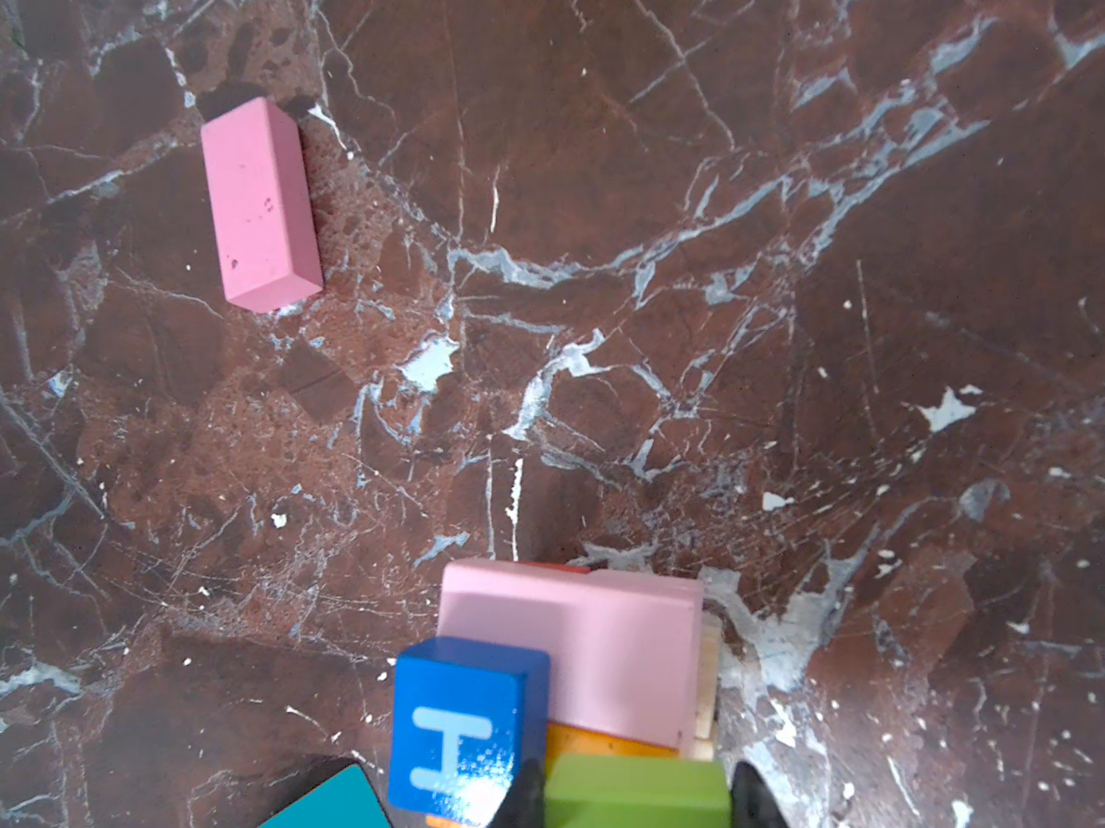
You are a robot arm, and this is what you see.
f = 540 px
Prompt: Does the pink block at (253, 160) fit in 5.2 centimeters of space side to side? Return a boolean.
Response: true

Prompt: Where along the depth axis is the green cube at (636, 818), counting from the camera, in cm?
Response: 8.0

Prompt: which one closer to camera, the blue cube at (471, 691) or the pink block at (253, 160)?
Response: blue cube

